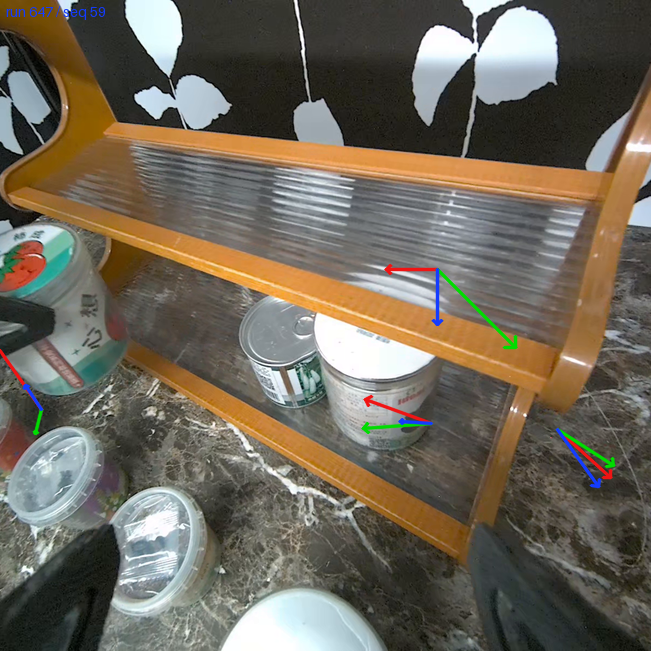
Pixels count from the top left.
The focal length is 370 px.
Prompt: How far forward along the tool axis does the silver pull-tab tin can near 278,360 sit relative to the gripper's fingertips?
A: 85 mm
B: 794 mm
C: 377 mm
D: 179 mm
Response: D: 179 mm

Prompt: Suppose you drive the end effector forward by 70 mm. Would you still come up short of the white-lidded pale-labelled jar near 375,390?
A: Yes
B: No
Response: A: Yes

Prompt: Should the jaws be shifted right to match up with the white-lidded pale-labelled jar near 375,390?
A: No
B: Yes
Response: B: Yes

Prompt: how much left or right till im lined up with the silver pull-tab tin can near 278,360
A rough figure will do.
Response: Left by 9 mm.

